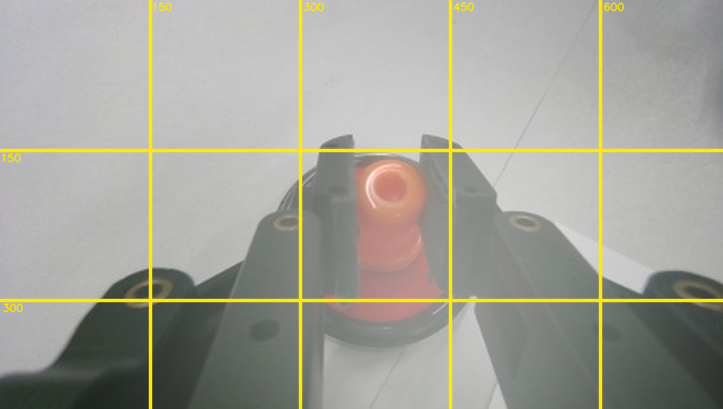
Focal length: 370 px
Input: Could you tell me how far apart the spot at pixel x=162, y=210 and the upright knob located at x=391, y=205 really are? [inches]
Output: 3 inches
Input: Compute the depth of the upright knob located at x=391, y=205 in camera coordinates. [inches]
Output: 4 inches
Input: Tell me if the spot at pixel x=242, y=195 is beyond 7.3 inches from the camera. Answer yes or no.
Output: No
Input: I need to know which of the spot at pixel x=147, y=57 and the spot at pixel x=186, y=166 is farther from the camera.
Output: The spot at pixel x=147, y=57
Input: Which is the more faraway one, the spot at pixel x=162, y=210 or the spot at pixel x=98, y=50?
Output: The spot at pixel x=98, y=50
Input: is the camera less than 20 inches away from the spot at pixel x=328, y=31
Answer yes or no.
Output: Yes
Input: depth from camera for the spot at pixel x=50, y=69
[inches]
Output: 6 inches
